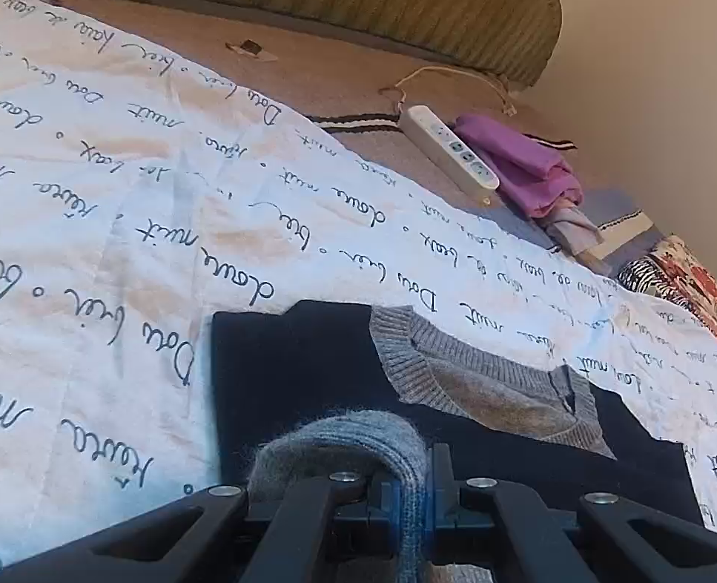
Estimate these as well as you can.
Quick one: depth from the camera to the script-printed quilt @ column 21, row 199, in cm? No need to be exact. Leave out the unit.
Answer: 26
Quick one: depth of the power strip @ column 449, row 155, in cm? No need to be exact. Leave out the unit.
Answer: 72
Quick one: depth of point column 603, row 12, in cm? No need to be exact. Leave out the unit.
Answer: 171
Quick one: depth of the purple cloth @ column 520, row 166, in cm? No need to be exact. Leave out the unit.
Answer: 82
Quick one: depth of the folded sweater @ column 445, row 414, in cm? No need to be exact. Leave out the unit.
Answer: 31
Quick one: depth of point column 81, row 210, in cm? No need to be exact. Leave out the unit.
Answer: 28
